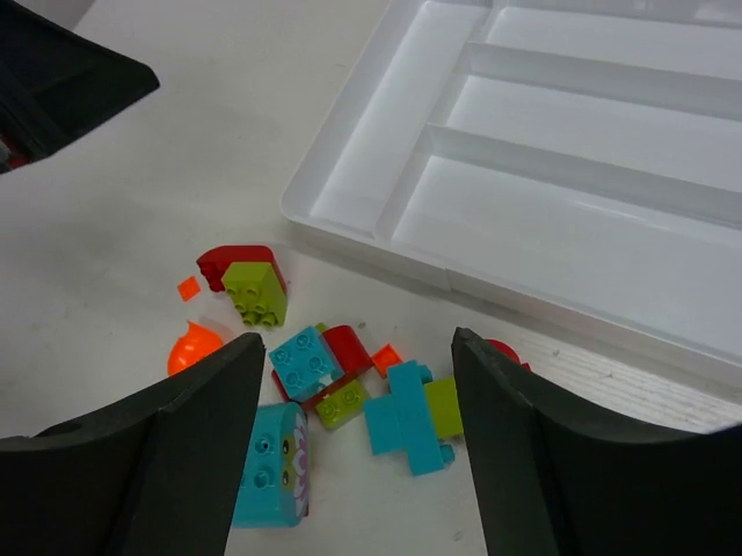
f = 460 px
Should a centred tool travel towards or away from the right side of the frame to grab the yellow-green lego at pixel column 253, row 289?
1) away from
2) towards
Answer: 1) away from
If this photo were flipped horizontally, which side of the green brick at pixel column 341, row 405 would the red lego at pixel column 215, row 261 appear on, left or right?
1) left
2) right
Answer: 2) right
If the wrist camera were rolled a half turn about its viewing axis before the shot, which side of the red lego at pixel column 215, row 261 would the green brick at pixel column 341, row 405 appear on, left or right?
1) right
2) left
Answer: 2) left
